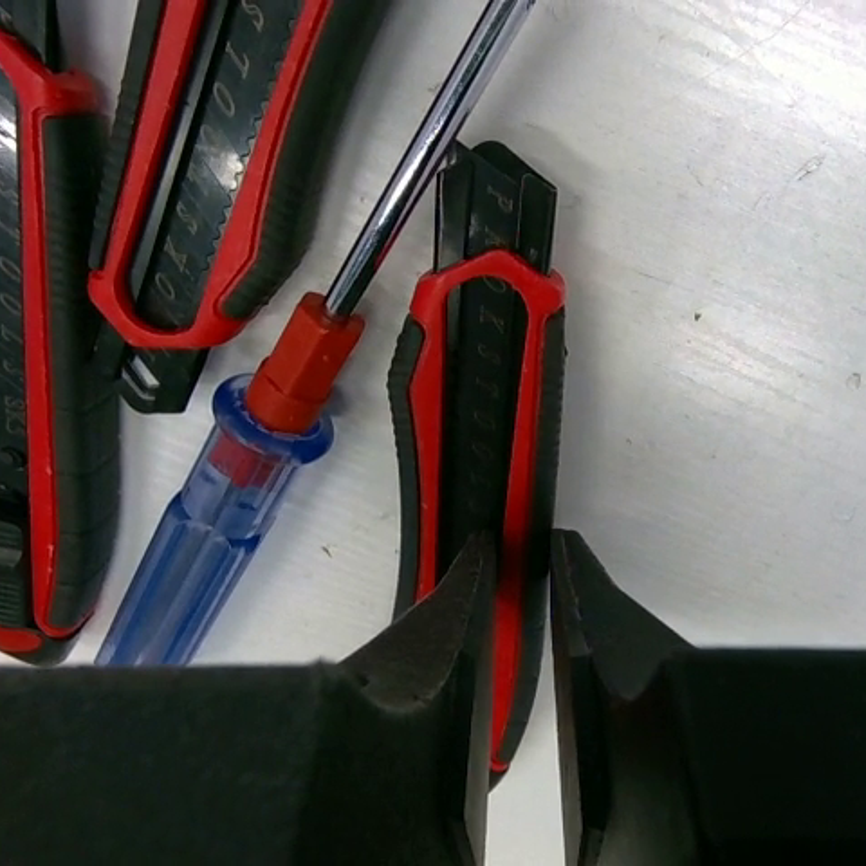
Ignoring left-right and up-down, how far ahead of the fingers along the gripper's pointing direction is the red-and-black utility knife at pixel 479,417? Give it in centimetres. Leave out the unit.
=> 1.0
On which side, left or right, of the fingers is the blue-and-red screwdriver at pixel 215,506?
=> left
Q: lateral offset of the red-and-black utility knife at pixel 479,417 from the end effector's fingertips. Give it in centimetres.
=> left 0.7
Give me the depth of the blue-and-red screwdriver at pixel 215,506. Give it in centimetres. Leave out the unit.
=> 14.2
